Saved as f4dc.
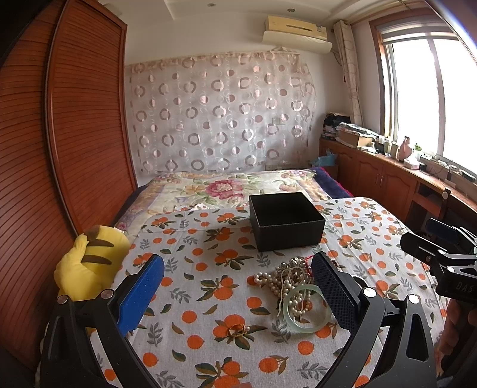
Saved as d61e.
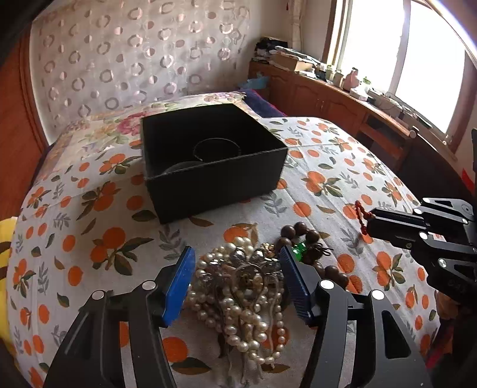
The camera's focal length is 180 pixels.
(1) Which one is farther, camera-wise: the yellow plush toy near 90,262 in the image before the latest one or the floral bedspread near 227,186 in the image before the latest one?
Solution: The floral bedspread
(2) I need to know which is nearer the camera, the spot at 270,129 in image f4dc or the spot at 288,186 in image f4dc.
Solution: The spot at 288,186 in image f4dc
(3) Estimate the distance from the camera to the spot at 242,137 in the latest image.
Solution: 23 cm
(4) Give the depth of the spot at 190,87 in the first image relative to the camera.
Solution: 176 cm
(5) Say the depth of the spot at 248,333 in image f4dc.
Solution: 19 cm
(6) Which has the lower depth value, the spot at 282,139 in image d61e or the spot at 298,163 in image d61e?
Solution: The spot at 298,163 in image d61e
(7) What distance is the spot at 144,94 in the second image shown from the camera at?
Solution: 149 cm
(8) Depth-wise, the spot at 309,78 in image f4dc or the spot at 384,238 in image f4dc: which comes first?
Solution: The spot at 384,238 in image f4dc
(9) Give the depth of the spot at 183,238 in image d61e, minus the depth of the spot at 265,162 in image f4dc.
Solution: -211 cm
